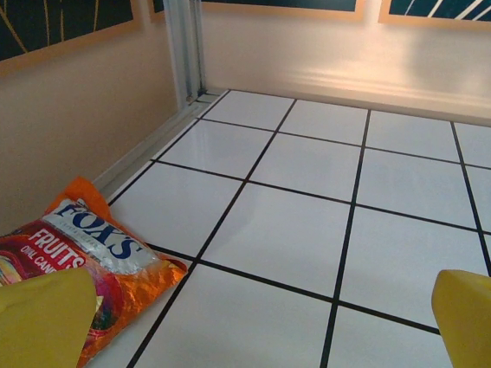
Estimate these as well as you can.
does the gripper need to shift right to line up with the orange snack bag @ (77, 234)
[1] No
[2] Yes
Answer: 1
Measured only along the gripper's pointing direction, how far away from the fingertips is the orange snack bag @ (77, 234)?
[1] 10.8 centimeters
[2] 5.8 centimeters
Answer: 1
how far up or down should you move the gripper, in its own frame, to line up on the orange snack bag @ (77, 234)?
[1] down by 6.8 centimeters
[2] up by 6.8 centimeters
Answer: 1
